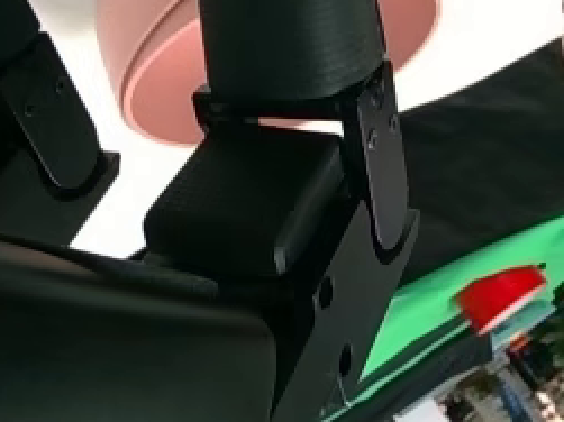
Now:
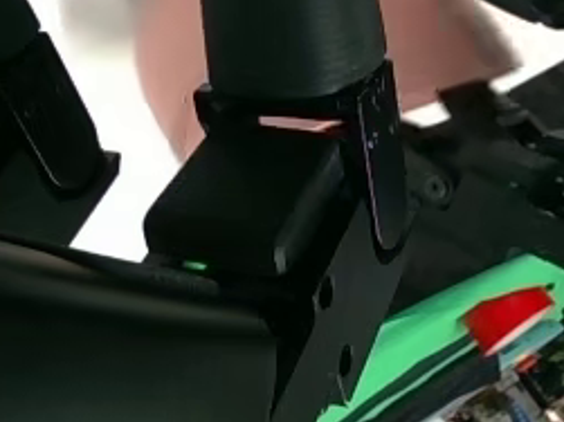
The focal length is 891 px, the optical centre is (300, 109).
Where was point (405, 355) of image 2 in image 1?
[399, 335]
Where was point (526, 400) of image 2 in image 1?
[517, 382]
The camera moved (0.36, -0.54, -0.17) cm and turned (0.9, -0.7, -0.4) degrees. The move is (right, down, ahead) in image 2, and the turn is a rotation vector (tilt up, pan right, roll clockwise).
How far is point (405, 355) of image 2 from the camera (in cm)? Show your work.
Same point in image 1: (399, 335)
Lens distortion: small
With the camera's turn undone = (399, 335) rotated by (-0.9, 0.7, 0.4) degrees = (409, 351)
Disparity in x = 409 - 405 = 4 px, too small to triangulate
Depth by eye ~ 96.8 cm
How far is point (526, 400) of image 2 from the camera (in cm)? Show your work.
Same point in image 1: (517, 382)
Lens distortion: small
With the camera's turn undone = (517, 382) rotated by (-0.9, 0.7, 0.4) degrees = (528, 400)
Disparity in x = 528 - 526 = 2 px, too small to triangulate
Depth by eye ~ 480.1 cm
